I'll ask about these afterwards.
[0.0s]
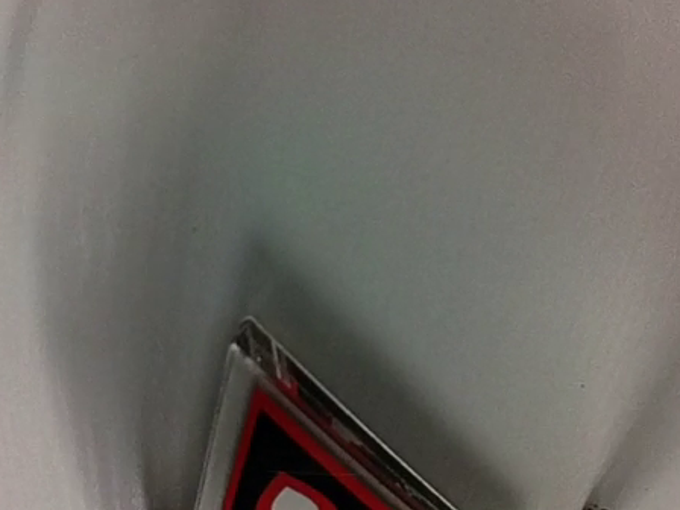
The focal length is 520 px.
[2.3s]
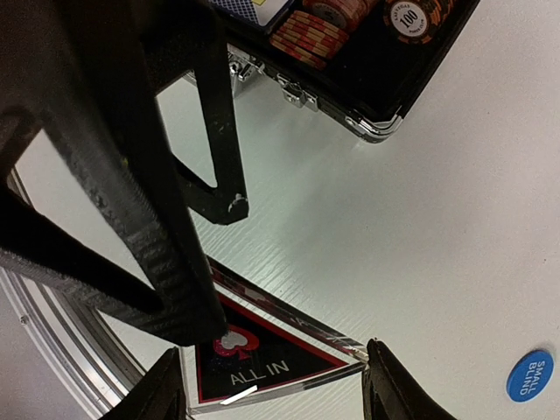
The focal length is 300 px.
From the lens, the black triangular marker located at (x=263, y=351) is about 87 millimeters away.
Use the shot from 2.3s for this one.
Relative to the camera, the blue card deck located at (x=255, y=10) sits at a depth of 175 millimeters.
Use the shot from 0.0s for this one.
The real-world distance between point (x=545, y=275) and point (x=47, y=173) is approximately 80 millimeters.
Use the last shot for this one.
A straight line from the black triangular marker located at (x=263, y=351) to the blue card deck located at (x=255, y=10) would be 202 millimeters long.
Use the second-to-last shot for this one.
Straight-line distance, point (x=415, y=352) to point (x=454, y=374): 7 millimeters.
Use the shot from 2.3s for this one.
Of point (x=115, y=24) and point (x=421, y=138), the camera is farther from point (x=421, y=138).
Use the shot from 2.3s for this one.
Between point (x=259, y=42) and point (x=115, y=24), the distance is 152 millimeters.
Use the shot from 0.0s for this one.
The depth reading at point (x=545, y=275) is 74 millimeters.
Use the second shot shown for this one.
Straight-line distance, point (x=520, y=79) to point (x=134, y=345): 394 millimeters.
